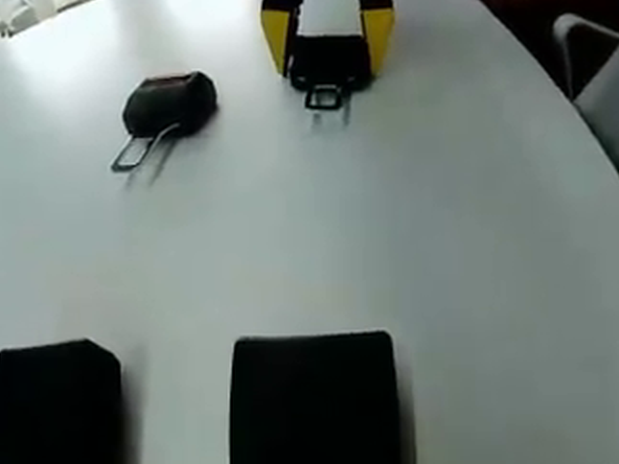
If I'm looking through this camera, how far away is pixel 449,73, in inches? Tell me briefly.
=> 10.7 inches.
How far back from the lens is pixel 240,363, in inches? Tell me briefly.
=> It's about 4.5 inches away.
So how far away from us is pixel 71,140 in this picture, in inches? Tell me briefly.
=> It's roughly 10.2 inches from the lens.
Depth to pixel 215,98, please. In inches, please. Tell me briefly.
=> I'd say 10.1 inches.
